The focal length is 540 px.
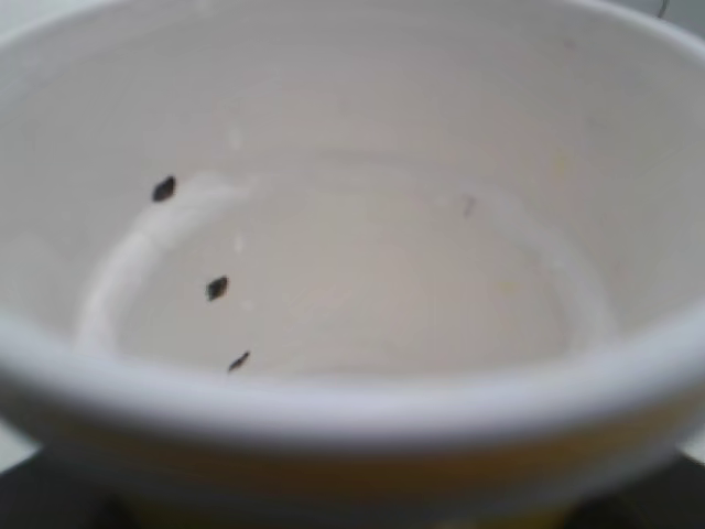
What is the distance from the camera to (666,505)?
2.22 inches

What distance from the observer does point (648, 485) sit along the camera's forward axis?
0.06 m

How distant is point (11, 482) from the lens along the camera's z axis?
0.202ft

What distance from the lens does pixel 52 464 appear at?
2.61 inches

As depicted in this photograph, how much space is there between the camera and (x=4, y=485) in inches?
2.40

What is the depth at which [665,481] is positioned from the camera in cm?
6.2
